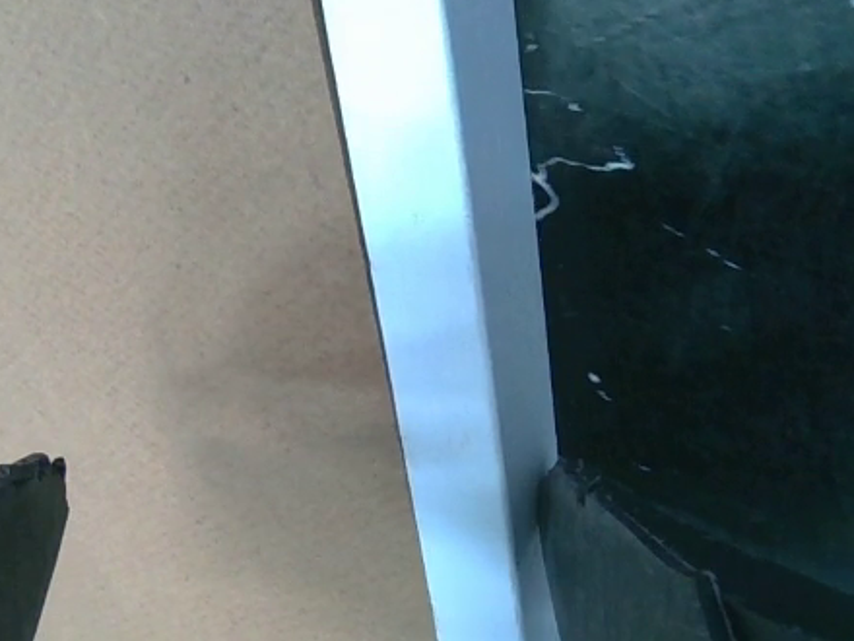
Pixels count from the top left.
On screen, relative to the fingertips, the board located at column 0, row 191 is higher.
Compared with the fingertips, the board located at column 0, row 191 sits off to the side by 65 millimetres to the left.
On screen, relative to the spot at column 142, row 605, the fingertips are higher.
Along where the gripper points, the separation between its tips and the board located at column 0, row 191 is 67 millimetres.
